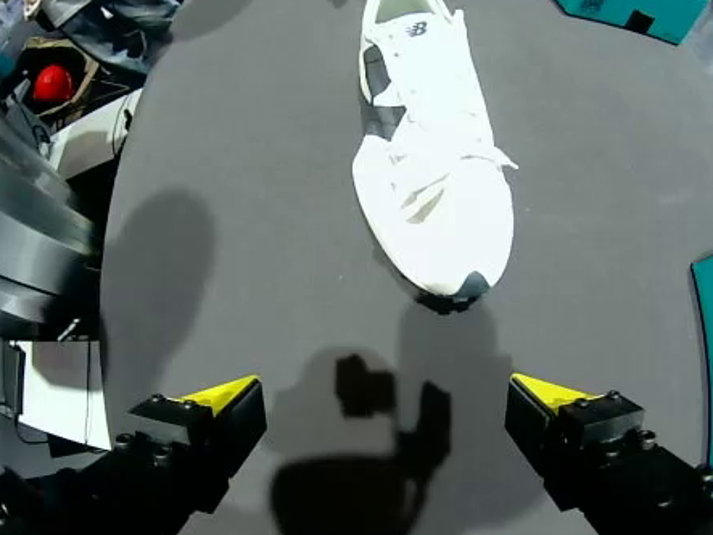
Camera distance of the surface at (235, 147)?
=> 30.7 centimeters
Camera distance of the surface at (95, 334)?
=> 53.3 centimeters
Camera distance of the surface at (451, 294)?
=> 20.8 centimeters
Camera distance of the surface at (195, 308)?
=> 26.8 centimeters
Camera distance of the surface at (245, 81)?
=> 33.1 centimeters
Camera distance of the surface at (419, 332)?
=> 24.7 centimeters
